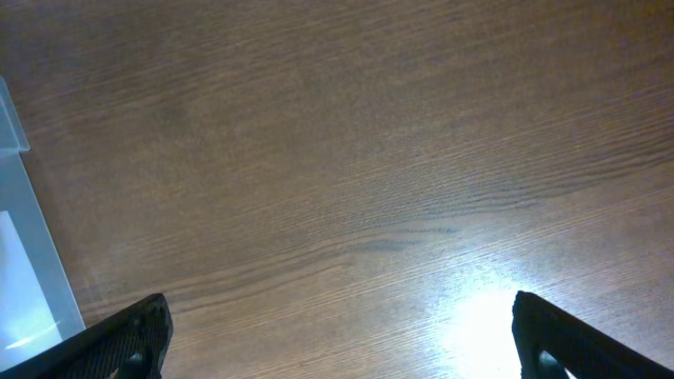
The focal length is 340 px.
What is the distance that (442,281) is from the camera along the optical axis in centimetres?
29.9

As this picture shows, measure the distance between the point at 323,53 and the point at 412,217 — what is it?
0.16 meters

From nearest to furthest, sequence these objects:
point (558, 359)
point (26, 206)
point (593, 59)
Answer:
point (558, 359) → point (26, 206) → point (593, 59)

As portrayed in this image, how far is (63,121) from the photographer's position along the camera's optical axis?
10.66 inches

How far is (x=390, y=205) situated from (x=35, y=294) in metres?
0.30

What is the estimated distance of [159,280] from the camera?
0.28 meters

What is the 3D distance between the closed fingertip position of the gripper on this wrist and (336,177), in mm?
197

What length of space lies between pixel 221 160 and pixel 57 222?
14.3 cm

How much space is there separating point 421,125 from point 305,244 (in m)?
0.14

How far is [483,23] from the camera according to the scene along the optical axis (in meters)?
0.29

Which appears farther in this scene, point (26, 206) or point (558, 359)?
point (26, 206)

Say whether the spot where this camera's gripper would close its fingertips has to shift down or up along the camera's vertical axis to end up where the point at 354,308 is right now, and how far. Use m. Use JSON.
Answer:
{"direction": "down", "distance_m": 0.070}

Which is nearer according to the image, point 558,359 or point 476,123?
point 558,359

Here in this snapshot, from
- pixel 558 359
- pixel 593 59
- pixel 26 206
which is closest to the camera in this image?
pixel 558 359

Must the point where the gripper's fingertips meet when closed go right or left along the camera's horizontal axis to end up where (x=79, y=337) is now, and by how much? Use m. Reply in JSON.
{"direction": "left", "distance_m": 0.052}

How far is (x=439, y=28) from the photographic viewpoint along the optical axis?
28.4 centimetres

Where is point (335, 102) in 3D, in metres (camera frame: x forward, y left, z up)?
(0.283, -0.001, 0.071)

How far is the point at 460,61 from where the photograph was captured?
11.29 inches

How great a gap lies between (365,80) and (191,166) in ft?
0.53

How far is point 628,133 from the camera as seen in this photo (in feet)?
0.98

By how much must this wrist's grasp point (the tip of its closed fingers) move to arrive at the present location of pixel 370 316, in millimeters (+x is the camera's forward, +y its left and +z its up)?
(203, -32, -77)

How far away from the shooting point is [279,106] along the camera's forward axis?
11.04 inches

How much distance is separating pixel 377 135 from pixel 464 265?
13.8cm

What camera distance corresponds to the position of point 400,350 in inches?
11.87

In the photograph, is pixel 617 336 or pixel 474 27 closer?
pixel 474 27

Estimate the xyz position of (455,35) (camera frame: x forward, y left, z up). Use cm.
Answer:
(28.5, -10.2, 12.8)

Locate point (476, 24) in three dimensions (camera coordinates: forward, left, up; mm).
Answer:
(285, -120, 138)
